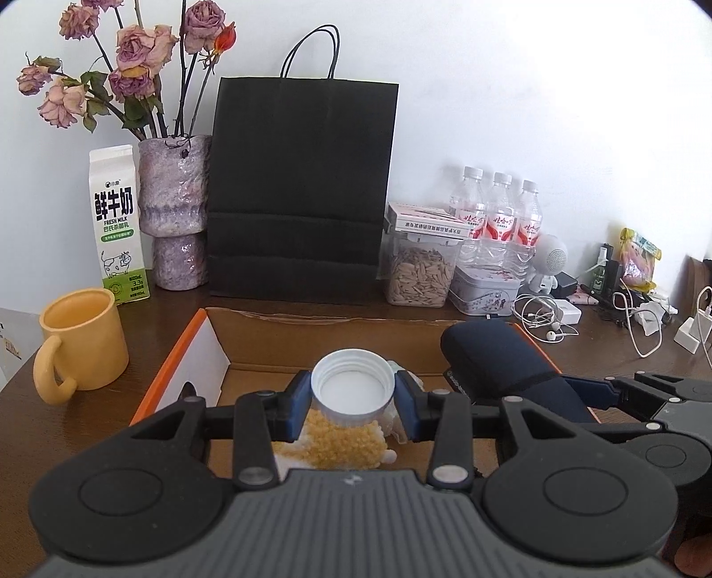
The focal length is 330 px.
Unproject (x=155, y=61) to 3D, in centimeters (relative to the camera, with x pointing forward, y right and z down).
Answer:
(26.4, -23.5, -27.9)

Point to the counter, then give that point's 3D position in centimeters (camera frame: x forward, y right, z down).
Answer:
(601,356), at (41.3, 39.1, 9.4)

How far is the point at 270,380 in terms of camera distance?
31.7cm

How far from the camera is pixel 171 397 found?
0.667 ft

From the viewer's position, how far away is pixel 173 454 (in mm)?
60

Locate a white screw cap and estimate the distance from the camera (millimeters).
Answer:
[353,385], 146 millimeters

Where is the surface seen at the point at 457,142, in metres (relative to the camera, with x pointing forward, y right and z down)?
(0.516, 0.181, -0.270)

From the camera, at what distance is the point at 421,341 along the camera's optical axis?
1.075 ft

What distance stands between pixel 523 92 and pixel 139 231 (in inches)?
27.24

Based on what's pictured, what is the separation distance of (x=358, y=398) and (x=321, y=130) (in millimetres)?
374

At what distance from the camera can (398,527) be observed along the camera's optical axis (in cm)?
4.5

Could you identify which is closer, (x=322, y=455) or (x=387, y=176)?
(x=322, y=455)

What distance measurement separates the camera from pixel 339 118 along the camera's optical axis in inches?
15.53

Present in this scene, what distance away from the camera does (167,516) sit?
0.042m

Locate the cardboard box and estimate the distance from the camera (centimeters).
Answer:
(312, 331), 31.3 centimeters

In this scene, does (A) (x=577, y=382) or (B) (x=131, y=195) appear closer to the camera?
(A) (x=577, y=382)

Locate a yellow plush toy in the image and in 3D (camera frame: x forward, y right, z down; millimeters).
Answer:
(343, 440), at (204, -7, 94)

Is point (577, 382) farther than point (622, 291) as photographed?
No

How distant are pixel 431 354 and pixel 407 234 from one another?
182mm

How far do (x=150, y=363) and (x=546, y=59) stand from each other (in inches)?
32.21

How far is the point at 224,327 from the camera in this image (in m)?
0.306
